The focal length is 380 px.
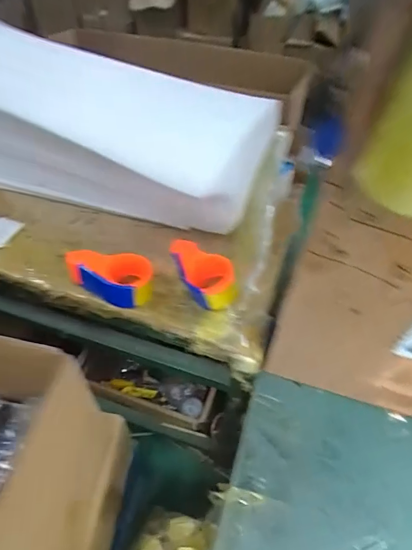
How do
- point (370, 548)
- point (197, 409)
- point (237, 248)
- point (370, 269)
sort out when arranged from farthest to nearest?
point (197, 409) → point (237, 248) → point (370, 548) → point (370, 269)

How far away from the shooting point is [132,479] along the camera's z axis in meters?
1.188

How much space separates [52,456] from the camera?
2.036ft

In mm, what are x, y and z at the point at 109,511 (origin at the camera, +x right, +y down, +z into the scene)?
(-184, 451, 725)

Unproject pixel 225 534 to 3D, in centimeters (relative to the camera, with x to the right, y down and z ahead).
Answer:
(2.8, 37.4, 54.6)

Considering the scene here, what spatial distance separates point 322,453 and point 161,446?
78.5cm

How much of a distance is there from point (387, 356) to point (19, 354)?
0.519 meters

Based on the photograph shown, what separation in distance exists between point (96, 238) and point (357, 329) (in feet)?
1.758

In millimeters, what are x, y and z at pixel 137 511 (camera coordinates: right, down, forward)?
(-202, 696, 1116)

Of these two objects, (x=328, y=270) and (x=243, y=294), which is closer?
(x=328, y=270)

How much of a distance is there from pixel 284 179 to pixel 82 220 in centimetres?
46.4

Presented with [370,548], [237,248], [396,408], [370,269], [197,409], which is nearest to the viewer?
[370,269]

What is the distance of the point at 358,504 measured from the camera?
1.915 feet

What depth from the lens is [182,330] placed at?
680 mm

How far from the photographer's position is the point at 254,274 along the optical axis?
0.730 metres

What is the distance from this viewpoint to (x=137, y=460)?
1236 millimetres

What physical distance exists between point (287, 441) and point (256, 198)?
1.692ft

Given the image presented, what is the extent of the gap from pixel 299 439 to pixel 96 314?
1.407ft

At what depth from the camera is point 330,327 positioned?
0.566 m

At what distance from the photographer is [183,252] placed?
722 mm

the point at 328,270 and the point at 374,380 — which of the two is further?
the point at 374,380

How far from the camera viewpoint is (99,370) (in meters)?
1.429
